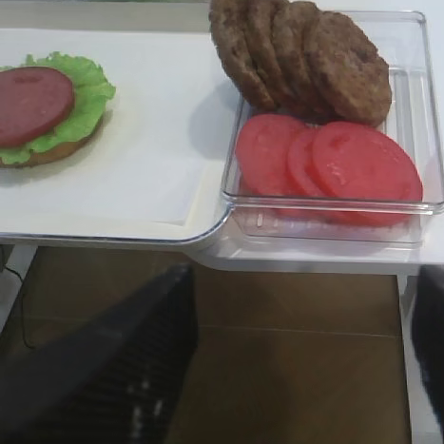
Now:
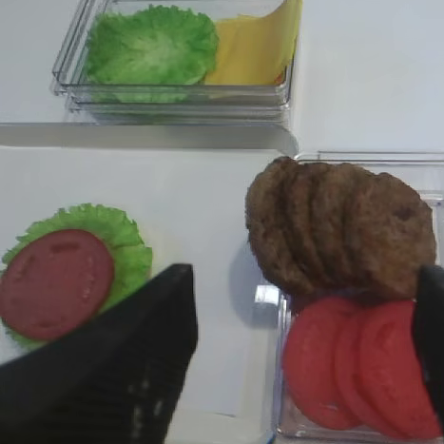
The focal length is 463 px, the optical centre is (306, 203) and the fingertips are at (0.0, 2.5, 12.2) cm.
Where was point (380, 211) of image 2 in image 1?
[339, 37]
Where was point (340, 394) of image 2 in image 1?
[293, 178]
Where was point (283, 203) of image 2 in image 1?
[245, 10]
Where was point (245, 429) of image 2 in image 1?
[195, 230]
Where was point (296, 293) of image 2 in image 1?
[253, 97]
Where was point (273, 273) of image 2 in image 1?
[233, 61]
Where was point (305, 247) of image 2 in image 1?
[265, 48]
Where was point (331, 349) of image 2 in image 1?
[285, 146]
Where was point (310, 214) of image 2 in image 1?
[271, 24]
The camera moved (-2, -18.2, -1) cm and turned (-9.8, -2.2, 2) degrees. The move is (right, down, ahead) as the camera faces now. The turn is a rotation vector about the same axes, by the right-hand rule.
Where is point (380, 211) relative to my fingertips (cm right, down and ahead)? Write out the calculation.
Same point in image 1: (339, 37)
Lens distortion: small
With the camera's turn undone = (339, 37) rotated by (9.8, 2.2, -2) degrees = (353, -61)
Shift in y = -61 − 211 = -272 px
Pixels from centre = -61 − 203 = -264 px
Depth = (focal length × move down − pixels from centre × move ahead) / shift = (463 × (-18.2) − (-264) × (-1)) / (-272) = (-8426.6 − 264) / (-272) = -8690.6 / (-272) = 32.0 cm
Right of the camera = (x − centre x) × depth / focal length = (380 − 306) × 32.0 / 463 = 5.1 cm
Down from the camera = (y − centre y) × depth / focal length = (211 − 203) × 32.0 / 463 = 0.6 cm
From the fingertips = (right, down, depth) − fingertips = (5.1, 0.6, 32.0) − (0.0, 2.5, 12.2) = (5.1, -1.9, 19.8) cm
Would closing now pinch that exact spot? no
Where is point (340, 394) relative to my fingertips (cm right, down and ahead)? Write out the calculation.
Same point in image 1: (293, 178)
Lens distortion: small
With the camera's turn undone = (293, 178) rotated by (9.8, 2.2, -2) degrees = (308, 97)
Shift in y = 97 − 394 = -297 px
Pixels from centre = 97 − 203 = -106 px
Depth = (focal length × move down − pixels from centre × move ahead) / shift = (463 × (-18.2) − (-106) × (-1)) / (-297) = (-8426.6 − 106) / (-297) = -8532.6 / (-297) = 28.7 cm
Right of the camera = (x − centre x) × depth / focal length = (340 − 306) × 28.7 / 463 = 2.1 cm
Down from the camera = (y − centre y) × depth / focal length = (394 − 203) × 28.7 / 463 = 11.8 cm
From the fingertips = (right, down, depth) − fingertips = (2.1, 11.8, 28.7) − (0.0, 2.5, 12.2) = (2.1, 9.3, 16.5) cm
Would closing now pinch that exact spot? no
